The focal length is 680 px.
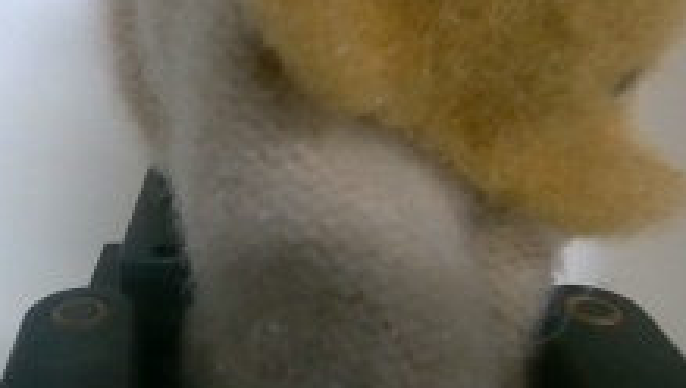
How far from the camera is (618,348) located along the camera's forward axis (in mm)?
76

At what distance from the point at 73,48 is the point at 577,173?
0.349 feet

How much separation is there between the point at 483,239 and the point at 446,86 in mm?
16

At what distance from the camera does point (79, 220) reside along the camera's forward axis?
0.133 m

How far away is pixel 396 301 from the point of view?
63 mm

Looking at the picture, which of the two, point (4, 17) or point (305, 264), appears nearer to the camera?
point (305, 264)

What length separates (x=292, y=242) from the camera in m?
0.064

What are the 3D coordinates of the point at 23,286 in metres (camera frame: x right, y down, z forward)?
(-0.064, 0.018, 0.129)

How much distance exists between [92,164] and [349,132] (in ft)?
0.285

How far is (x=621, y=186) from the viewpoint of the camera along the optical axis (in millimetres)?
69

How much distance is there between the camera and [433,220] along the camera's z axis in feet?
0.216

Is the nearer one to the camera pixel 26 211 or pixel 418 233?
pixel 418 233

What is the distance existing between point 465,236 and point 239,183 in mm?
23

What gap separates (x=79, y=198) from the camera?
5.25 inches

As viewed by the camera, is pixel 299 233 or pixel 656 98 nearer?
pixel 299 233

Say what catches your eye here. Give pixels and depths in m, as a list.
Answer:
- fuzzy cream-and-mustard plush toy (371,314): 0.063 m

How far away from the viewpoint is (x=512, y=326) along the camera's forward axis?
0.239 ft

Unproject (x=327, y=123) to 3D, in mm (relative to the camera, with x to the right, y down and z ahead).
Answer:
(-2, -7, 65)
